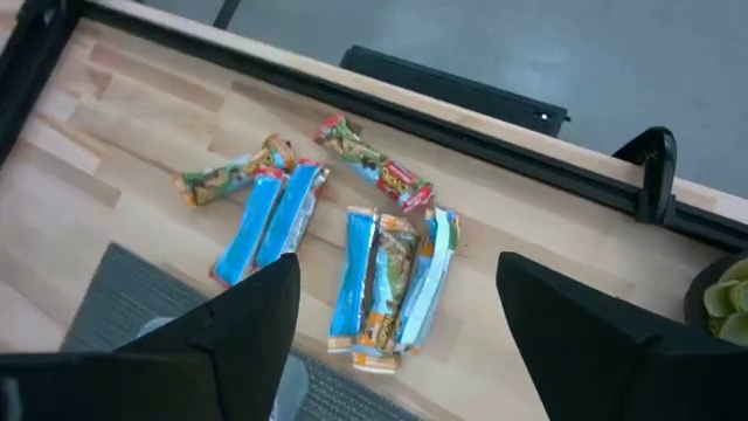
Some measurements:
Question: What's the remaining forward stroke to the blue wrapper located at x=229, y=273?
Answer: That'd be 23.6 cm.

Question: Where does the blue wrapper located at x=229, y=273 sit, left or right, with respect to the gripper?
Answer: Left!

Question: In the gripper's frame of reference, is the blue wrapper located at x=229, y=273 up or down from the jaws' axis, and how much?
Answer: Move the gripper 13.7 cm down.

